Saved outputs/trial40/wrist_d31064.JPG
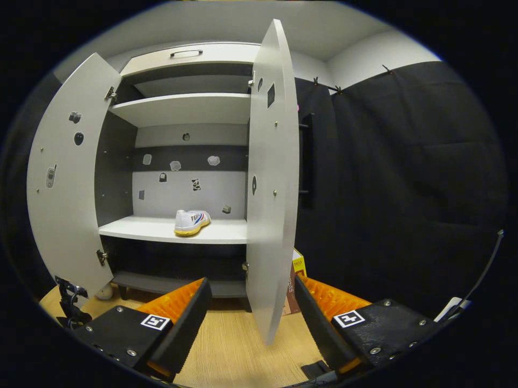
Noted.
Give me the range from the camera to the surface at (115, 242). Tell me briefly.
About 43.9 cm.
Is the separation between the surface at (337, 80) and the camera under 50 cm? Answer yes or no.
No.
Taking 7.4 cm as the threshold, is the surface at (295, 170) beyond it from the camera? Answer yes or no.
Yes.
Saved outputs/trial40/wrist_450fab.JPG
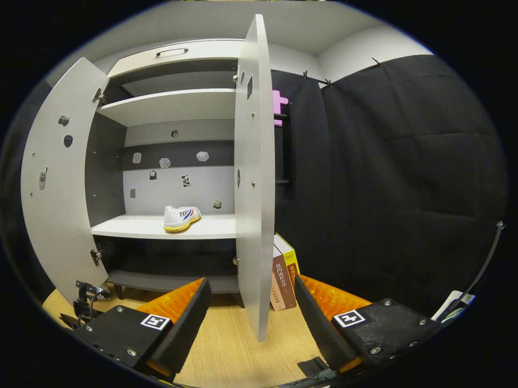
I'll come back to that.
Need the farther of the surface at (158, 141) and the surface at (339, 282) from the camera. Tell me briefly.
My answer is the surface at (339, 282).
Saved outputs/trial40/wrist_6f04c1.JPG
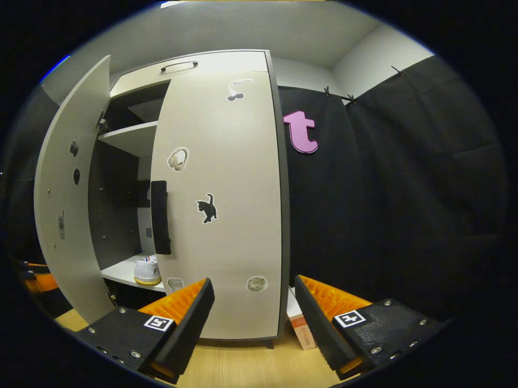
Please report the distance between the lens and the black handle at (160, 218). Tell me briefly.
That's 37.5 cm.
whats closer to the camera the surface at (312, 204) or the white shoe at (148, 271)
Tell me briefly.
The white shoe at (148, 271) is the nearer one.
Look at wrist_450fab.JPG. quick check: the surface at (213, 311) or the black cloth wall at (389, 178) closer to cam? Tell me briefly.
The surface at (213, 311) is nearer the lens.
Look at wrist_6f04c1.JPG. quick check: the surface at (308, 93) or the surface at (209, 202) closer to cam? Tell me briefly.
Pretty sure it's the surface at (209, 202).
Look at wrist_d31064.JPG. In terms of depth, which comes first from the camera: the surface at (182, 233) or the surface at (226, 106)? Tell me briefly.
I'd say the surface at (182, 233).
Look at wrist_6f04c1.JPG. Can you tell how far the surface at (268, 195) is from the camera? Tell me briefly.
Approximately 47.5 cm.
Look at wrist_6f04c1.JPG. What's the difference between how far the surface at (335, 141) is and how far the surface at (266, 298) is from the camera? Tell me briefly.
Approximately 66.1 cm.
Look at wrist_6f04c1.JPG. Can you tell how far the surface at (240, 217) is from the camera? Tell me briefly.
45.7 cm from the camera.
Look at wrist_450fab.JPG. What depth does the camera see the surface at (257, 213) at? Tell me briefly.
It's 20.1 cm away.
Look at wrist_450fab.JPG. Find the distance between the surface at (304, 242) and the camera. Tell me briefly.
Roughly 101.4 cm.
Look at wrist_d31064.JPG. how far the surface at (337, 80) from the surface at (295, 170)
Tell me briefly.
About 160.7 cm, straight-line.
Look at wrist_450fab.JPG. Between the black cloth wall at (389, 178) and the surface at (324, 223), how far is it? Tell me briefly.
About 51.9 cm apart.
